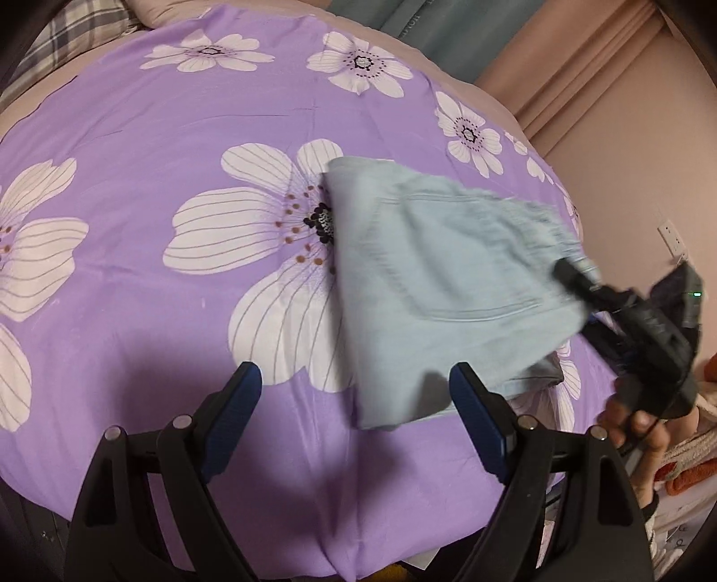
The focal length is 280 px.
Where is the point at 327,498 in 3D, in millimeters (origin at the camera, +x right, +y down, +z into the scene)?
(-16, 104, 110)

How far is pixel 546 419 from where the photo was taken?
219mm

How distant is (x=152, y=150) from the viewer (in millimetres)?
160

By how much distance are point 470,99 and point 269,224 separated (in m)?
1.072

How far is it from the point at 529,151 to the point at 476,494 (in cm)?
98.5

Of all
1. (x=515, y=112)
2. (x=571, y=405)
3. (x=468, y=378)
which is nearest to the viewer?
(x=468, y=378)

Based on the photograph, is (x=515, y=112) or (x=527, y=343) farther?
(x=515, y=112)

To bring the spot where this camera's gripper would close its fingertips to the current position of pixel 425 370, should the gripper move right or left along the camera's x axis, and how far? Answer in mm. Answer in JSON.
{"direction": "right", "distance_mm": 35}

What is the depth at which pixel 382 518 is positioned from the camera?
0.373ft

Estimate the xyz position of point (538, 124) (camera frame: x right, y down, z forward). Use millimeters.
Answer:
(1058, -992, 1126)

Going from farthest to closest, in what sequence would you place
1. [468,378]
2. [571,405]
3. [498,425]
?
[571,405] > [468,378] > [498,425]

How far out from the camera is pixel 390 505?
4.71 inches

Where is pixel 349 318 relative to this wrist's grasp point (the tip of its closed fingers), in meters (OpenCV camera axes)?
(-0.005, -0.021, 0.021)

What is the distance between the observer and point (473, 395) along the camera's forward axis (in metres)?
0.088

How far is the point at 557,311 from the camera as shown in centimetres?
15.7

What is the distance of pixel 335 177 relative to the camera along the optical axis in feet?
0.687

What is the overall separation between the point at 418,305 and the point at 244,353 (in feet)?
0.324

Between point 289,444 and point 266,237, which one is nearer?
point 289,444

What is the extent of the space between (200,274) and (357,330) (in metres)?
0.096

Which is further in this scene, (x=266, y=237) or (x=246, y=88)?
(x=246, y=88)

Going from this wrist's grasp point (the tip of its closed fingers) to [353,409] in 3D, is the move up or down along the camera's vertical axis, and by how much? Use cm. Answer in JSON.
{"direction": "down", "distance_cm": 3.1}

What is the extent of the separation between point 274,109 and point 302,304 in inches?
10.31

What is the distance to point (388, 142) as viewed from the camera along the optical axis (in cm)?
34.1

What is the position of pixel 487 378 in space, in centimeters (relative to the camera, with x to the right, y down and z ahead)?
(7.3, 4.9, 13.7)

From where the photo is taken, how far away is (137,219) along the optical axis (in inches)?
5.25

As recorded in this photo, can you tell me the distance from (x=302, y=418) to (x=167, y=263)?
117 millimetres

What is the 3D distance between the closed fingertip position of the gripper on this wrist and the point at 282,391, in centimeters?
4.2
